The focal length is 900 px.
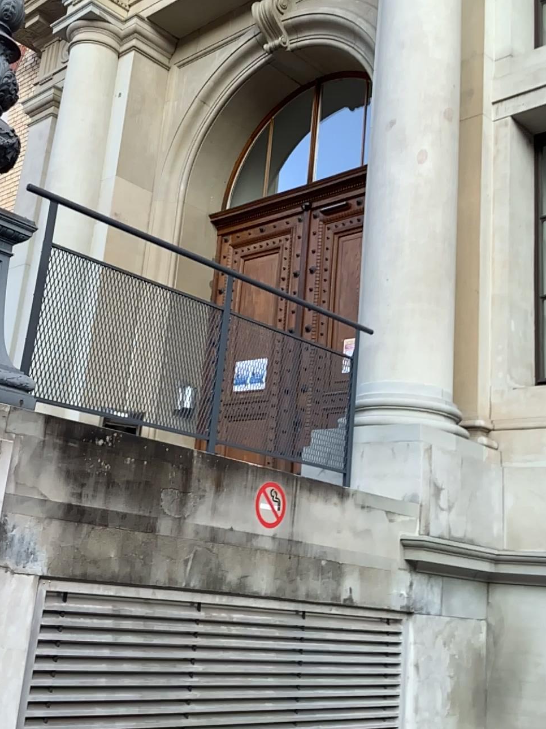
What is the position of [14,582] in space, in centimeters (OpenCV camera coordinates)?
(-87, 73, 308)

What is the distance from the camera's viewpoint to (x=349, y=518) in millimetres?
4432

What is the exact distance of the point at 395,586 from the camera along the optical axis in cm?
467

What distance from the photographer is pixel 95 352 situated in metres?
3.91

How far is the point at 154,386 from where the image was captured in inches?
166

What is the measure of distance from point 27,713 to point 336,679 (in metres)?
1.68

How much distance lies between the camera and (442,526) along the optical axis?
5088 mm

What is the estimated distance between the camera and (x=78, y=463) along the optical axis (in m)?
3.29

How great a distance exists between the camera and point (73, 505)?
328cm

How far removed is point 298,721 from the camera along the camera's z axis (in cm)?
409

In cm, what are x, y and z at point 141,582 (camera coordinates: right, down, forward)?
(-50, 83, 351)

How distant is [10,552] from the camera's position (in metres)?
3.07

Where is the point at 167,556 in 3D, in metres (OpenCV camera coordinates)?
(-0.42, 0.75, 3.61)
